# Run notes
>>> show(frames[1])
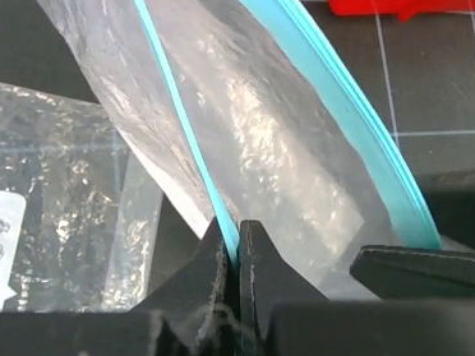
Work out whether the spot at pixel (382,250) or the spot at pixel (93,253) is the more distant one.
the spot at pixel (93,253)

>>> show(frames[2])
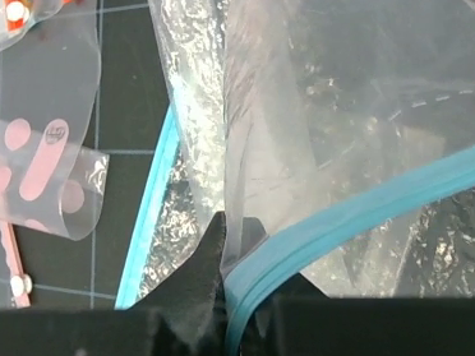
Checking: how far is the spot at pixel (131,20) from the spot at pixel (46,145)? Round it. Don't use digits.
twelve centimetres

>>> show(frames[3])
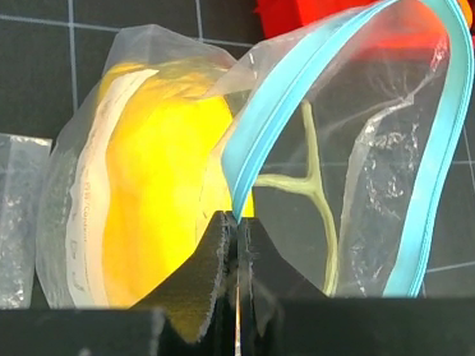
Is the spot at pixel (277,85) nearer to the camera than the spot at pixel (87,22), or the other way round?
the spot at pixel (277,85)

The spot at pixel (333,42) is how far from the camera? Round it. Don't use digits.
fifteen centimetres

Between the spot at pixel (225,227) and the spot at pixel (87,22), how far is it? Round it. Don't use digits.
twenty-nine centimetres

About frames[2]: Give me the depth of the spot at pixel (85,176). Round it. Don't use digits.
thirty-eight centimetres

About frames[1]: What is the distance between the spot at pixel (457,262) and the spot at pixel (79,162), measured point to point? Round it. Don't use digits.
twenty-three centimetres

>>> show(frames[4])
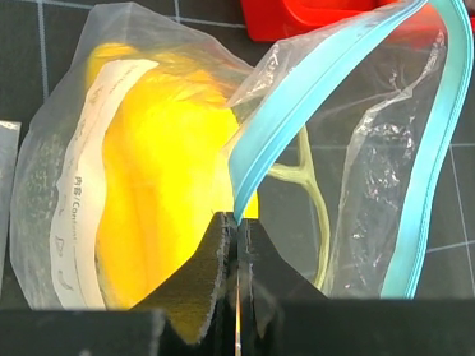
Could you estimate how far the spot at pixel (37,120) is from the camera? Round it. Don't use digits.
thirty-two centimetres

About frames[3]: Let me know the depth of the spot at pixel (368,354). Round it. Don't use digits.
three centimetres

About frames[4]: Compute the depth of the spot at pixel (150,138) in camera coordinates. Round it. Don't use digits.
twenty centimetres

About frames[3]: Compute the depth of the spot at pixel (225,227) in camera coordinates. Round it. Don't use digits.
fourteen centimetres

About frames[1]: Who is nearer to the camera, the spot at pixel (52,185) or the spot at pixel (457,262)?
the spot at pixel (457,262)

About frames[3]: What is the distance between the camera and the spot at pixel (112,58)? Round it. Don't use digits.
thirty-seven centimetres

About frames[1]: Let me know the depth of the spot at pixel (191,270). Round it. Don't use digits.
ten centimetres

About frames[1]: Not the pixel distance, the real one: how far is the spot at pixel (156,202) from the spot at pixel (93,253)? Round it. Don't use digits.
five centimetres

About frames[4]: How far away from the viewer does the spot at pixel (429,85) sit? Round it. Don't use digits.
twenty-two centimetres

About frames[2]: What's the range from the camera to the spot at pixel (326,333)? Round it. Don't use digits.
three centimetres

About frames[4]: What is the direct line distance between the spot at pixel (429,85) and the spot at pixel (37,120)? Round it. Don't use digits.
twenty-four centimetres

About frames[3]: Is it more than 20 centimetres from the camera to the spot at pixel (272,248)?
no

